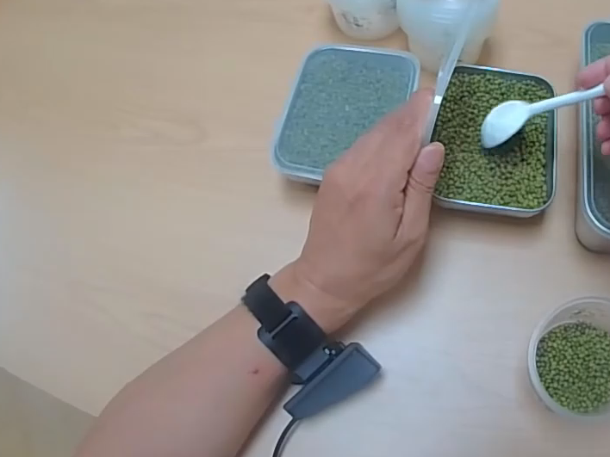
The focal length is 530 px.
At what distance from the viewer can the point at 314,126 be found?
0.44 m

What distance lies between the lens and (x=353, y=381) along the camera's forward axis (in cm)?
36.0

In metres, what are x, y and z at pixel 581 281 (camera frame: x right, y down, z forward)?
(0.215, 0.049, 0.380)

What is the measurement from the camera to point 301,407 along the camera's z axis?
1.182ft

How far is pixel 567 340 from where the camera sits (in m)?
0.36

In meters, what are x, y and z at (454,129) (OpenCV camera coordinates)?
(0.125, -0.082, 0.427)

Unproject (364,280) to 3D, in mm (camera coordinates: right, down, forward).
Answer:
(38, 34, 342)

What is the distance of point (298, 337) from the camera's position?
13.61 inches

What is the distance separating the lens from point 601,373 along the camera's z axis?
0.33 m

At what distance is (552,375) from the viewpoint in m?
0.35

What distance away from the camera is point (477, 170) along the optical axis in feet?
1.33

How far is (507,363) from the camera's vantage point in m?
0.37
